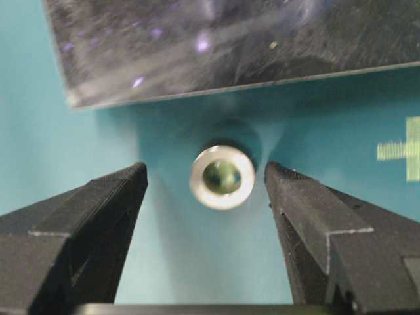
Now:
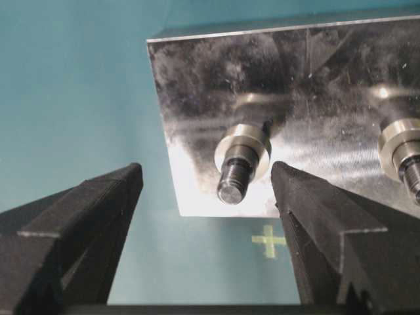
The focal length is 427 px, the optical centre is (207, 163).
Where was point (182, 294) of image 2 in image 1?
hidden
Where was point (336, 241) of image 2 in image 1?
on the gripper
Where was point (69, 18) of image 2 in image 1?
out of view
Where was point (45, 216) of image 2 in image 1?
on the gripper
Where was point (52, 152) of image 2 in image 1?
out of view
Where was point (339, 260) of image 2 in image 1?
on the gripper
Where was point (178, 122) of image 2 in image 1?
out of view
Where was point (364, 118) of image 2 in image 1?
out of view
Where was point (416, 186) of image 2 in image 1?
out of view
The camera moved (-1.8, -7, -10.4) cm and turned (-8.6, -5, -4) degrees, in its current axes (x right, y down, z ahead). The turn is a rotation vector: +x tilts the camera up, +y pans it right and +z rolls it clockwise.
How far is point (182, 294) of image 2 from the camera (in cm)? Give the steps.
In image 1: hidden, so can't triangulate
Depth ≈ 31.1 cm
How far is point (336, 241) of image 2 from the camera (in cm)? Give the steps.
In image 1: it moves with the camera, so can't triangulate
Depth ≈ 9.8 cm
